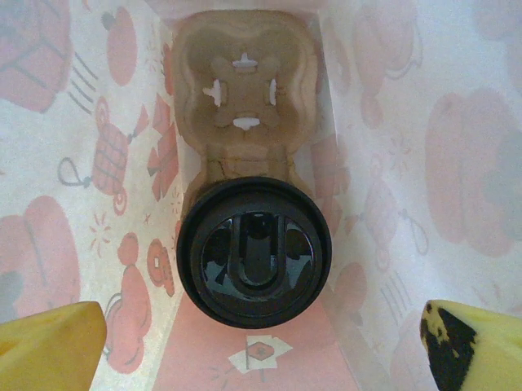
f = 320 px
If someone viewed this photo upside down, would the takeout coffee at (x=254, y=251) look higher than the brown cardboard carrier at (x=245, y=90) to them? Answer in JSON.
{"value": "yes"}
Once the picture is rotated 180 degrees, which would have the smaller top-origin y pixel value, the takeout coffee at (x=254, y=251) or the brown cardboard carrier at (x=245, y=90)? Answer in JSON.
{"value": "the takeout coffee"}
